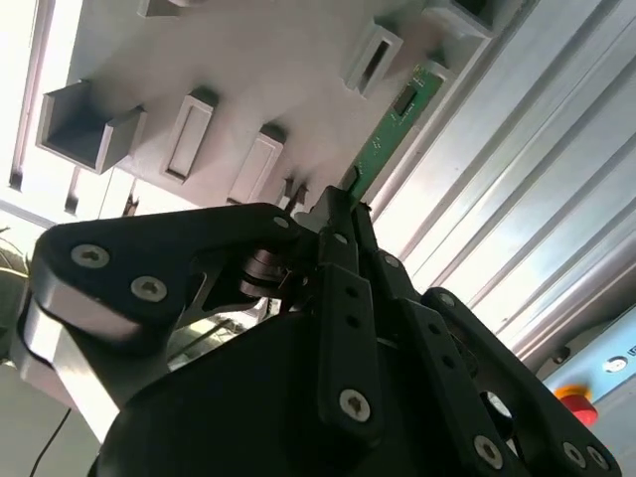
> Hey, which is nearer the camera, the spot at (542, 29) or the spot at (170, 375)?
spot at (170, 375)
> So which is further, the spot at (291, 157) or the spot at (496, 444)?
spot at (291, 157)
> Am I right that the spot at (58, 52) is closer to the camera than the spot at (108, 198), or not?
yes
